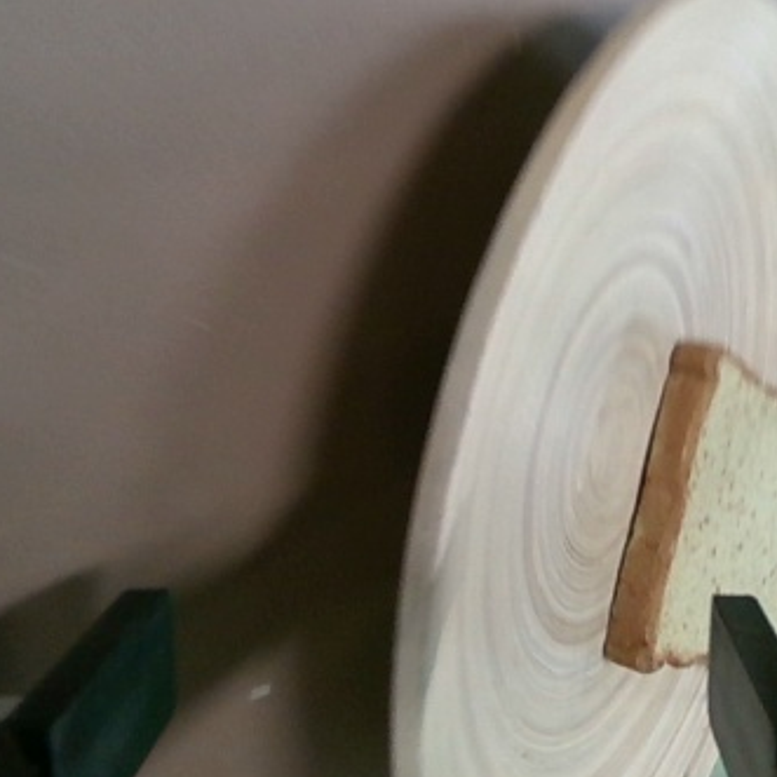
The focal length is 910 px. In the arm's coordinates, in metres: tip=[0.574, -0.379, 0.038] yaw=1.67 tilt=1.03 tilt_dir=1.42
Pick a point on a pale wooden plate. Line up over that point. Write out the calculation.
Pale wooden plate: at (665, 212)
Where the gripper would land: (434, 608)
Gap right in the picture ≈ 0.148 m
Gap up in the picture ≈ 0.040 m
Picture right, in the arm's axes = (cos(yaw), sin(yaw)) = (cos(1.67), sin(1.67)) = (-0.099, 0.995)
Picture up, in the arm's axes = (-sin(yaw), cos(yaw)) = (-0.995, -0.099)
Move = gap right × picture right + gap up × picture up = 0.148 × (-0.099, 0.995) + 0.040 × (-0.995, -0.099) = (-0.054, 0.143) m
Target = tip + move = (0.574, -0.379) + (-0.054, 0.143) = (0.520, -0.236) m
Length of the move = √((-0.054)² + 0.143²) = 0.153 m
Lined up before moving (within 0.02 m)? 0.153 ≥ 0.02, so no
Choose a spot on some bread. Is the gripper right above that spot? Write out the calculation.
Bread: at (742, 482)
Where the gripper would land: (434, 608)
Gap right in the picture ≈ 0.182 m
Gap up in the picture ≈ -0.067 m (measured parallel to the ground, though from here the point appears above the landing spot)
Picture right, in the arm's axes = (cos(yaw), sin(yaw)) = (cos(1.67), sin(1.67)) = (-0.099, 0.995)
Picture up, in the arm's axes = (-sin(yaw), cos(yaw)) = (-0.995, -0.099)
Move = gap right × picture right + gap up × picture up = 0.182 × (-0.099, 0.995) + (-0.067) × (-0.995, -0.099) = (0.049, 0.188) m
Target = tip + move = (0.574, -0.379) + (0.049, 0.188) = (0.623, -0.191) m
Length of the move = √(0.049² + 0.188²) = 0.194 m
Lined up (within 0.02 m)? 0.194 ≥ 0.02, so no
